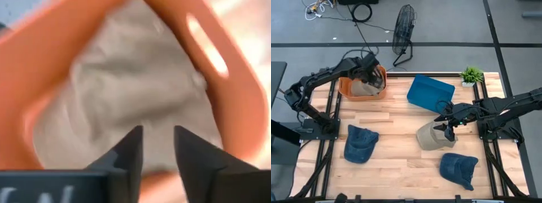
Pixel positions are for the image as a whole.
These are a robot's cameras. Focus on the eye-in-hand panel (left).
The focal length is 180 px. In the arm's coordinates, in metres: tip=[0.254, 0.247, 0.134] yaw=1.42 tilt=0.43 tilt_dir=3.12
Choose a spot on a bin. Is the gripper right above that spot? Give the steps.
Bin: at (11, 84)
Where the gripper would land: (156, 125)
Offset right in the picture ≈ -0.164 m
Offset up in the picture ≈ 0.048 m
Picture right, in the arm's axes = (cos(yaw), sin(yaw)) = (cos(1.42), sin(1.42)) = (0.150, 0.989)
Picture up, in the arm's axes = (-sin(yaw), cos(yaw)) = (-0.989, 0.150)
Move = offset right · picture right + offset up · picture up = -0.164 · (0.150, 0.989) + 0.048 · (-0.989, 0.150) = (-0.072, -0.155) m
Goal = tip + move = (0.254, 0.247) + (-0.072, -0.155) = (0.182, 0.092) m
Length of the move = √((-0.072)² + (-0.155)²) = 0.171 m
Lined up (within 0.02 m)? 0.171 ≥ 0.02, so no
